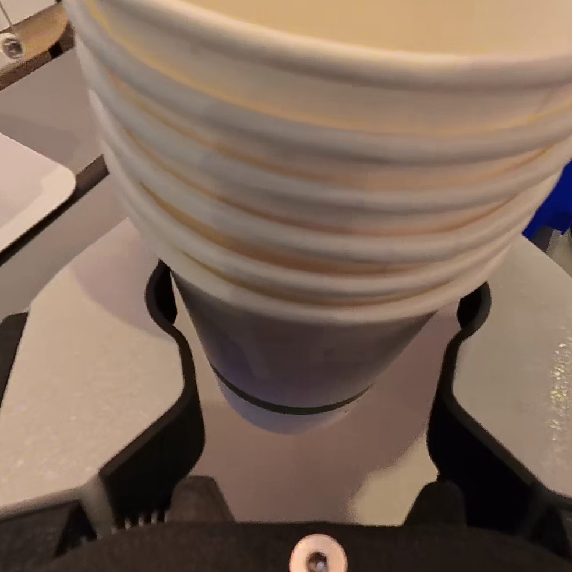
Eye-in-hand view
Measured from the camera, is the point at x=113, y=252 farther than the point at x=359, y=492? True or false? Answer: False.
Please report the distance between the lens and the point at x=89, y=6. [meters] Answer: 0.052 meters.
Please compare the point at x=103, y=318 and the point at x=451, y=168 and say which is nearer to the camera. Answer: It's the point at x=451, y=168.
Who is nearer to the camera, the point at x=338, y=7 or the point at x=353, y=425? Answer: The point at x=338, y=7 is closer.
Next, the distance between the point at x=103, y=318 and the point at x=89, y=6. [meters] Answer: It comes to 0.054 meters.
